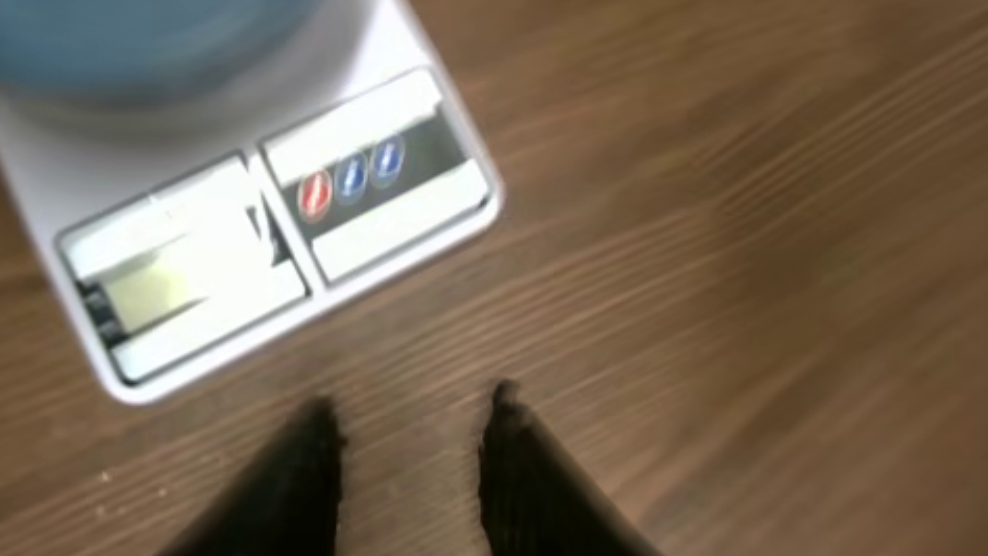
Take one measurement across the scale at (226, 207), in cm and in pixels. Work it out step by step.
True span ~ 15.3 cm
Opposite edges: (39, 253), (440, 61)
Apparent span = sqrt((440 - 39)**2 + (253 - 61)**2) = 445 px
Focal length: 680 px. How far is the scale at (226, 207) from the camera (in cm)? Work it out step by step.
Distance = focal length * true span / apparent span = 680 * 15.3 / 445 = 23.4 cm
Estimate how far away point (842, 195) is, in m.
0.29
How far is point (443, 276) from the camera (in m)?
0.26
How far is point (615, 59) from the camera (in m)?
0.29
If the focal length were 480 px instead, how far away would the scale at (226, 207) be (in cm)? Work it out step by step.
Distance = focal length * true span / apparent span = 480 * 15.3 / 445 = 16.5 cm
